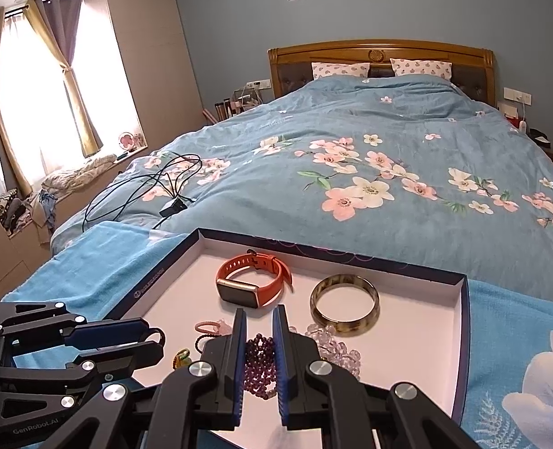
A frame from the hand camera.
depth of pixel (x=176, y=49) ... 226 cm.
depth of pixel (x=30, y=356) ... 21 cm.
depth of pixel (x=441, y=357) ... 17 cm.
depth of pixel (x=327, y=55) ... 182 cm.
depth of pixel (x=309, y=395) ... 7 cm.
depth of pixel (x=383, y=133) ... 83 cm.
